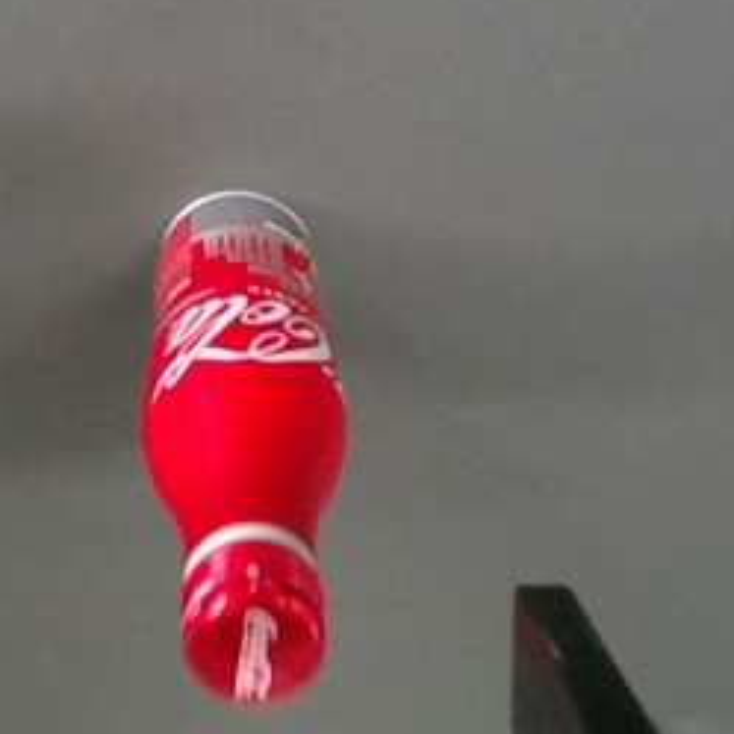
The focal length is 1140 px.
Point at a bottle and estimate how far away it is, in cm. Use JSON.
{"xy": [240, 420], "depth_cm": 23.9}
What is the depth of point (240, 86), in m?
0.359
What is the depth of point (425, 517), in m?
0.416
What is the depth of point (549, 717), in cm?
11.5
